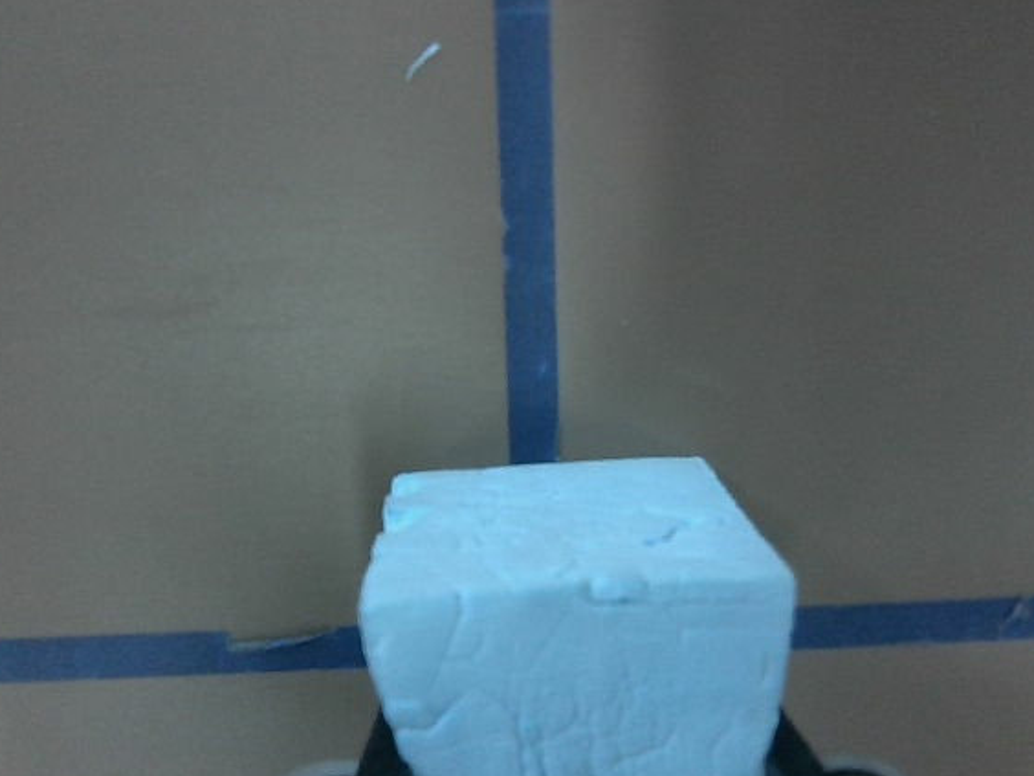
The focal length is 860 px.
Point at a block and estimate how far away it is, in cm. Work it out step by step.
Location: (576, 622)
Edge pixels: (365, 650), (787, 650)
Size in the image = 787 − 365 = 422 px
Real size ≈ 6.3 cm
Depth = focal length × real size ÷ size in the image = 860 × 6.3 ÷ 422 = 12.8 cm
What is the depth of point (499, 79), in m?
0.162
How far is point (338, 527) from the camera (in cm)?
18.3
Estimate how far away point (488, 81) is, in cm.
16.2
